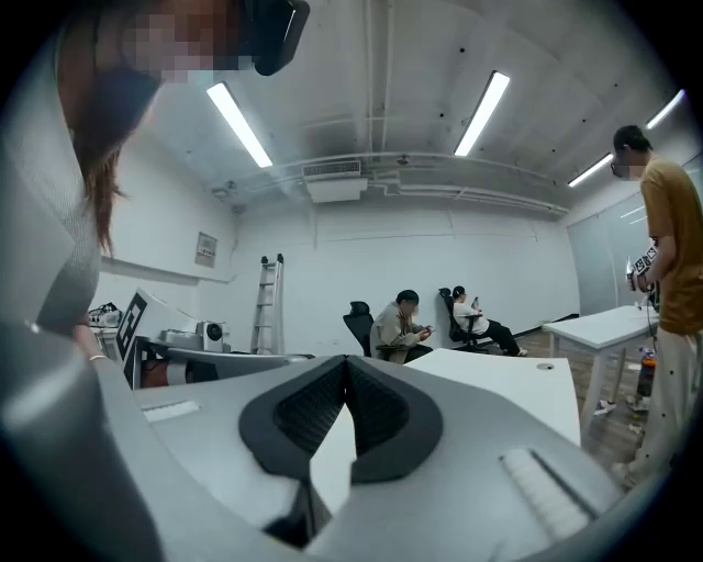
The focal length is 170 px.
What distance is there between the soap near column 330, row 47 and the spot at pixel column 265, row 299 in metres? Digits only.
Soap not visible.
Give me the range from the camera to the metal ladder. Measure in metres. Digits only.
2.52
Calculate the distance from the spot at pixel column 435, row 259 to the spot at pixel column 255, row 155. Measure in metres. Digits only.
2.92
